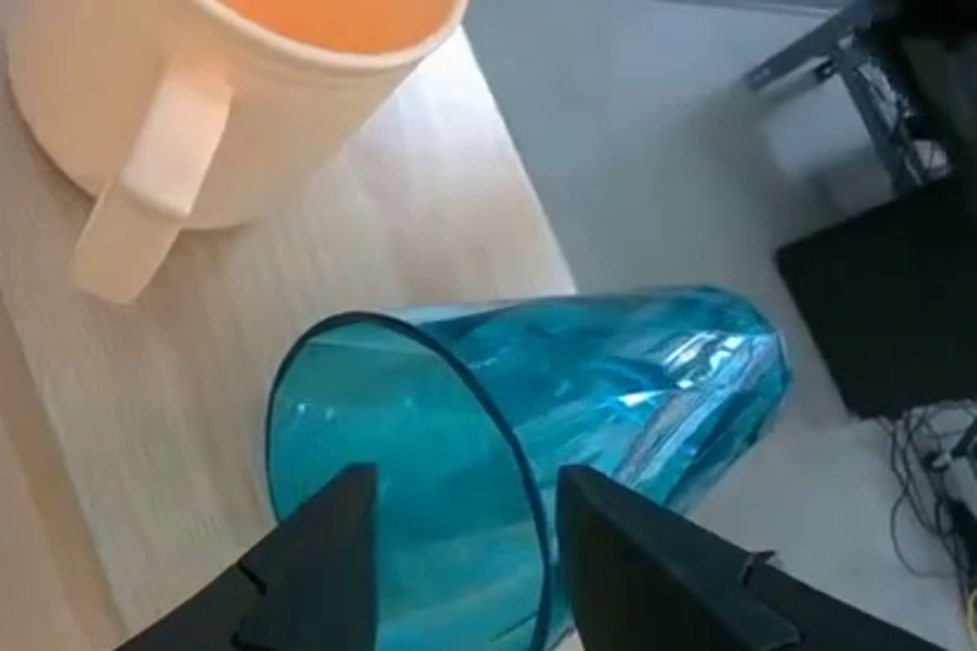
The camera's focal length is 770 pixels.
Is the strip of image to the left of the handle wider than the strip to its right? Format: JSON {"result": "no"}
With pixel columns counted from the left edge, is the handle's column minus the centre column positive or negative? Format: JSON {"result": "negative"}
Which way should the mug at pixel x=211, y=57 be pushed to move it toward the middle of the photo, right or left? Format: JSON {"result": "right"}
